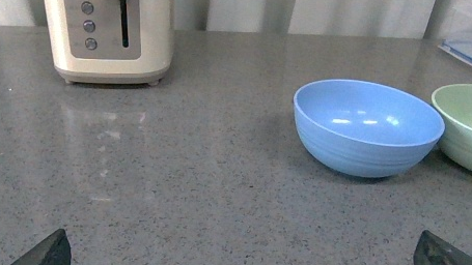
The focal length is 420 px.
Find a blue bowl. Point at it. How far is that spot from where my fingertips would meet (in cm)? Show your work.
Where the fingertips would meet: pixel (236, 245), depth ≈ 10.2 cm
Blue bowl: pixel (364, 128), depth ≈ 43.9 cm
Ahead = object depth − fingertip depth = 43.9 − 10.2 = 33.7 cm
Right of the fingertips ≈ 16.6 cm
Down from the fingertips ≈ -5.3 cm
Straight-line distance = √(ahead² + right² + down²) = √(33.7² + 16.6² + (-5.3)²) = 37.9 cm
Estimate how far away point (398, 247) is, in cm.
31.2
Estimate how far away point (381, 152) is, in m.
0.339
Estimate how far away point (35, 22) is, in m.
0.768
